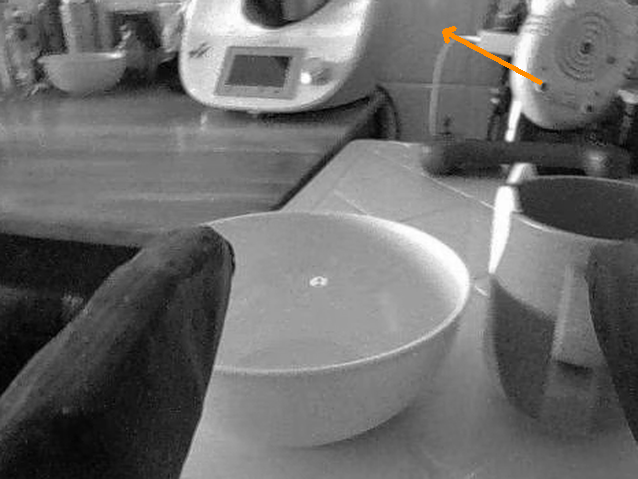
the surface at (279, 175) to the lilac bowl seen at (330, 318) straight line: 29.6cm
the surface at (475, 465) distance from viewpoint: 21.1cm
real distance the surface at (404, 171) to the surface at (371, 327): 33.3cm
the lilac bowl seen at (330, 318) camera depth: 28.7cm
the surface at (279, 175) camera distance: 56.1cm
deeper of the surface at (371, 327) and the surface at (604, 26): the surface at (604, 26)
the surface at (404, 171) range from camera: 58.2cm
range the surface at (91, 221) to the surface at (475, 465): 36.7cm
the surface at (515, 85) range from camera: 59.7cm
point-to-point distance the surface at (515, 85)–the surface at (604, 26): 10.6cm
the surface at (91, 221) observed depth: 46.4cm
